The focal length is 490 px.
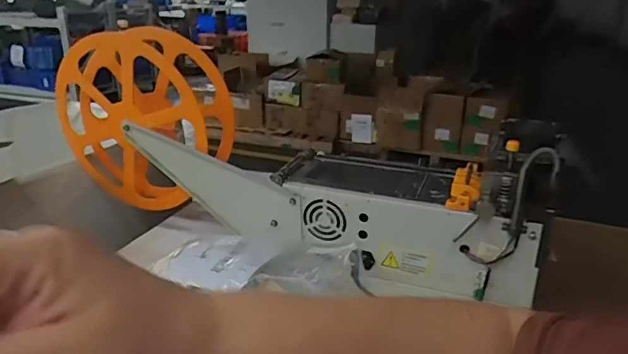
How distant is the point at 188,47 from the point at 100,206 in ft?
1.710

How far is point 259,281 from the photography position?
2.152 feet

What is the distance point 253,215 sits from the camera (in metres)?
0.845

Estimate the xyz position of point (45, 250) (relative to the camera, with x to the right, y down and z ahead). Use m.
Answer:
(-0.092, 0.025, 0.169)

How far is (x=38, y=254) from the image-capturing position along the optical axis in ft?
0.548

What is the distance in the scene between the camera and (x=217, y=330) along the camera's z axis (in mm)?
215

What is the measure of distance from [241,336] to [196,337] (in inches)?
0.89

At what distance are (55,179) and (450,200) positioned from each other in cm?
79.3

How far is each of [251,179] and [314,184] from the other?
0.105m

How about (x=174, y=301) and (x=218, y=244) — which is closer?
(x=174, y=301)

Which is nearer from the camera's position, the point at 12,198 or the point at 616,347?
the point at 616,347

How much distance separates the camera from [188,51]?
90.1 centimetres

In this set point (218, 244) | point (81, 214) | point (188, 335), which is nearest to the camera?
point (188, 335)

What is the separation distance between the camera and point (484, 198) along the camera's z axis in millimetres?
700

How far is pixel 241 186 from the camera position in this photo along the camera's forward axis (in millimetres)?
827

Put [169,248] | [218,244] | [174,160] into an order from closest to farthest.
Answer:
1. [218,244]
2. [174,160]
3. [169,248]

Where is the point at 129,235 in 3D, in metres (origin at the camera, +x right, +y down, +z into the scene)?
(-0.466, 0.147, 1.242)

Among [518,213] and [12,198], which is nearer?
[518,213]

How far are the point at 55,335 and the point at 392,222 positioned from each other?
0.627 metres

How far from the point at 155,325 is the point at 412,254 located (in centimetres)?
61.6

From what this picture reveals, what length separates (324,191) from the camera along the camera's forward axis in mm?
781

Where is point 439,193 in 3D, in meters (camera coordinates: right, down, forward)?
(0.197, 0.025, 0.772)

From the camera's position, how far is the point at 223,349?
8.63 inches
